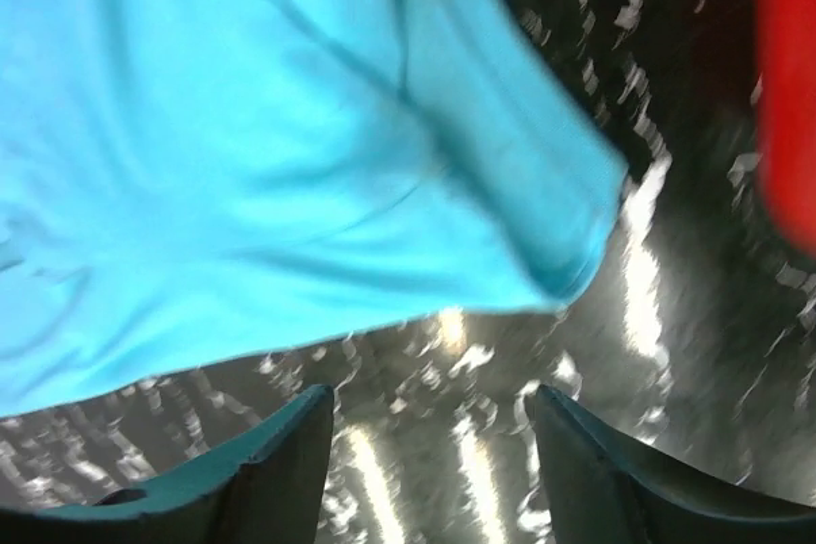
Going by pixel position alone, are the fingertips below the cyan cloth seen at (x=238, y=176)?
Yes.

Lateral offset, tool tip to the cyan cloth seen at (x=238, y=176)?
Left by 8.1 centimetres.

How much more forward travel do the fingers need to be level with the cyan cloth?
Approximately 10.9 centimetres.

